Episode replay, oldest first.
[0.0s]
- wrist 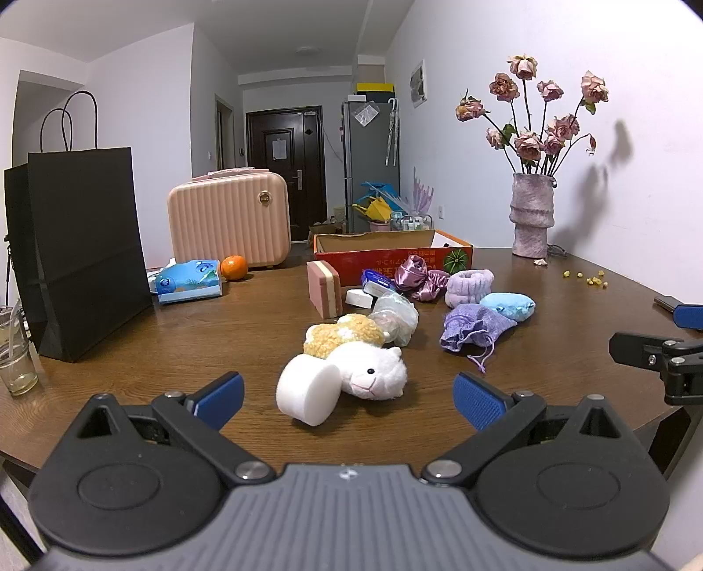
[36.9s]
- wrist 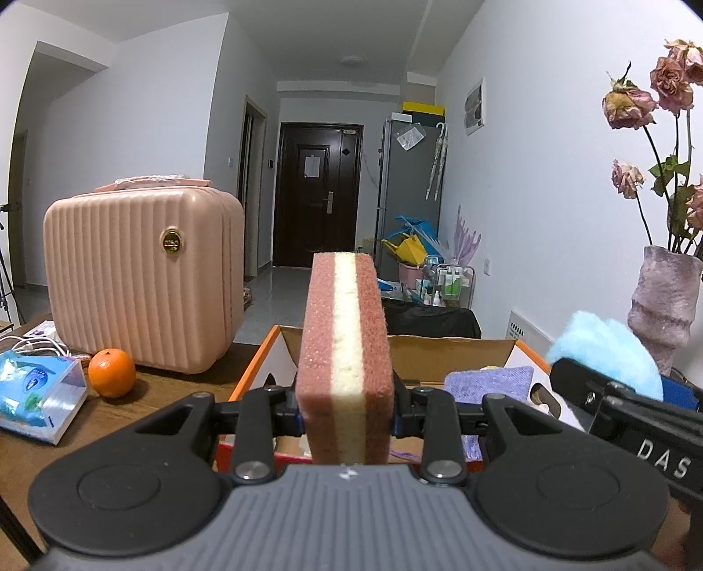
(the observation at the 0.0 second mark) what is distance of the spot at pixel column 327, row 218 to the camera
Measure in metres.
Maybe 5.08 metres.

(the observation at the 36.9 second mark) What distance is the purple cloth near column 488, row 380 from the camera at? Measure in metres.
Looks like 0.28 metres.

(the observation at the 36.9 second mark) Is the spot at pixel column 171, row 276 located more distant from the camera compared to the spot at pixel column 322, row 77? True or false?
false

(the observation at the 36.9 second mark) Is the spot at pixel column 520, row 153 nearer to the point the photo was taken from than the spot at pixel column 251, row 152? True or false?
true

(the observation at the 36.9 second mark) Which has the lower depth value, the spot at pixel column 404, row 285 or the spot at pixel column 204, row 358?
Looks like the spot at pixel column 204, row 358.

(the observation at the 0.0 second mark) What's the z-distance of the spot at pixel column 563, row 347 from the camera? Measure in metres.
0.38 metres, roughly.

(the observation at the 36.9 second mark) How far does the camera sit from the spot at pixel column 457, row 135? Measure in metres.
2.28 metres, roughly.

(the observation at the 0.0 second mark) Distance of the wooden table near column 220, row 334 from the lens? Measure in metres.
It's roughly 0.47 metres from the lens.

